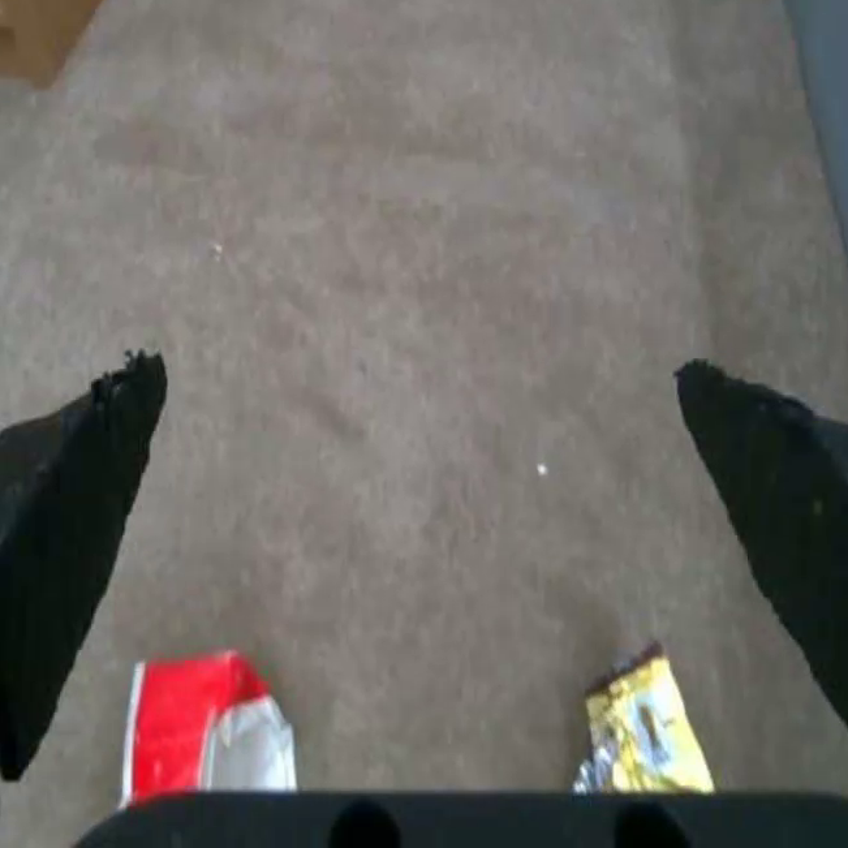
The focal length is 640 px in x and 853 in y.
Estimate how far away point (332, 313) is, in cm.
53.6
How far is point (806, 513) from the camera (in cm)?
9.0
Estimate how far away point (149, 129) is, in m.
0.660
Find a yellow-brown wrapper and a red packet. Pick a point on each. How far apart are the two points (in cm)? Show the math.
Yellow-brown wrapper: at (644, 730), depth: about 35.1 cm
Red packet: at (203, 744), depth: about 33.0 cm
Difference in the image plane: about 23.8 cm
Depth difference = 35.1 - 33.0 = 2.1 cm
Distance = sqrt(difference in the image plane^2 + depth difference^2) = sqrt(23.8^2 + 2.1^2) = 23.9 cm
